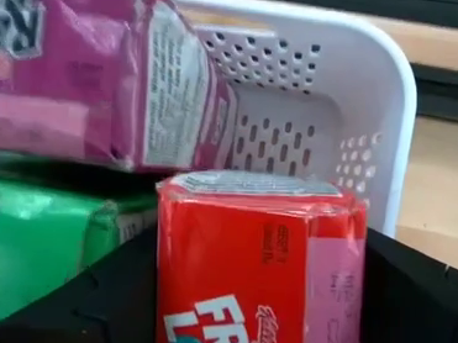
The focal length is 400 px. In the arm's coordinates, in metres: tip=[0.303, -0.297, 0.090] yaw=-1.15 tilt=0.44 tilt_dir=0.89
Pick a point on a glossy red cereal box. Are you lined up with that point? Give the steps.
Glossy red cereal box: pixel (258, 279)
Spot straight below the gripper: (264, 241)
Offset right in the image ≈ 0.003 m
Offset up in the image ≈ -0.003 m
Image right, in the arm's axes = (cos(yaw), sin(yaw)) = (cos(-1.15), sin(-1.15)) = (0.408, -0.913)
Image up, in the arm's axes = (-sin(yaw), cos(yaw)) = (0.913, 0.408)
Move = offset right × image right + offset up × image up = 0.003 × (0.408, -0.913) + (-0.003) × (0.913, 0.408) = (-0.002, -0.004) m
Target = tip + move = (0.303, -0.297) + (-0.002, -0.004) = (0.301, -0.301) m
Length of the move = √((-0.002)² + (-0.004)²) = 0.004 m
Lined up (within 0.02 m)? 0.004 < 0.02, so yes
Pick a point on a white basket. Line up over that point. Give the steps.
White basket: pixel (349, 88)
Spot straight below the gripper: (264, 241)
Offset right in the image ≈ 0.028 m
Offset up in the image ≈ 0.055 m
Image right, in the arm's axes = (cos(yaw), sin(yaw)) = (cos(-1.15), sin(-1.15)) = (0.408, -0.913)
Image up, in the arm's axes = (-sin(yaw), cos(yaw)) = (0.913, 0.408)
Move = offset right × image right + offset up × image up = 0.028 × (0.408, -0.913) + 0.055 × (0.913, 0.408) = (0.062, -0.003) m
Target = tip + move = (0.303, -0.297) + (0.062, -0.003) = (0.365, -0.300) m
Length of the move = √(0.062² + (-0.003)²) = 0.062 m
Lined up to begin with (within 0.02 m)? 0.062 ≥ 0.02, so no
